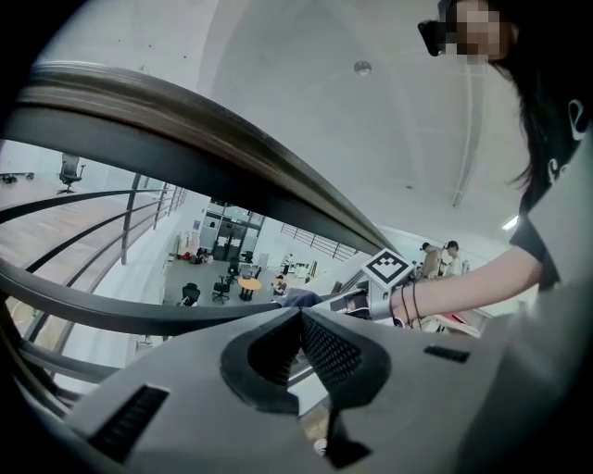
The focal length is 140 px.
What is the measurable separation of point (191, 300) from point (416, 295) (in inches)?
193.45

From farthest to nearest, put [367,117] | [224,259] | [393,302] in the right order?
1. [224,259]
2. [367,117]
3. [393,302]

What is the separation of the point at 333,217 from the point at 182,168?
22.9 cm

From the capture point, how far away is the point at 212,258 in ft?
24.571

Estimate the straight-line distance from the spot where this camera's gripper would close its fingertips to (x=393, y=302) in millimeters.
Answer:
165

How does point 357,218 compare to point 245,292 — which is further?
point 245,292

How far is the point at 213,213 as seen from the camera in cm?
725.9

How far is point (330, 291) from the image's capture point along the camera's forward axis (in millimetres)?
3710

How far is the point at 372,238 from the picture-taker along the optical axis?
40.5 cm

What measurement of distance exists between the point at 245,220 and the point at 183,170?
9.174 metres

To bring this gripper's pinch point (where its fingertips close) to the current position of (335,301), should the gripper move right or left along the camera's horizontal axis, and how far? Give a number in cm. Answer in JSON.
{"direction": "right", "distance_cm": 5.7}

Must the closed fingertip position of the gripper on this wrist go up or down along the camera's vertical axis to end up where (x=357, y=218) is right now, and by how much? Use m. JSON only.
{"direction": "up", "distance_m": 0.095}

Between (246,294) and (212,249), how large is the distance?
384.7 centimetres

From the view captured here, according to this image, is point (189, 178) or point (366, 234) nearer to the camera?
point (189, 178)

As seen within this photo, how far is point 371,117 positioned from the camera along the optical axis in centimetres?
231.2

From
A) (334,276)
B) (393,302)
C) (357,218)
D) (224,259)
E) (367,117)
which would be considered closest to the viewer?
(393,302)

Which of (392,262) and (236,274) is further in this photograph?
(236,274)

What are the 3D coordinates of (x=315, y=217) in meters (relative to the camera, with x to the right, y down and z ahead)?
(0.027, -0.034, 0.229)

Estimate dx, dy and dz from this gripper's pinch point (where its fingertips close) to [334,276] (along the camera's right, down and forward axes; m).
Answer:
(0.984, 1.033, 3.658)

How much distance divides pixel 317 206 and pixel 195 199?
8.322m

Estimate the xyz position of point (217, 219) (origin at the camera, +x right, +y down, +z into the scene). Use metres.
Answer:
(-4.803, -1.040, 7.478)

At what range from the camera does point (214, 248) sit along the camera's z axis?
25.042ft

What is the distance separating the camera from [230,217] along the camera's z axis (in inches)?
312.84

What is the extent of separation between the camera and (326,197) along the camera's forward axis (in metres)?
0.213

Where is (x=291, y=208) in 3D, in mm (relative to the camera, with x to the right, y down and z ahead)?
(-11, -41, 197)

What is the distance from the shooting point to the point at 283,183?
0.166m

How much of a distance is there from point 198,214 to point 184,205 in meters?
0.880
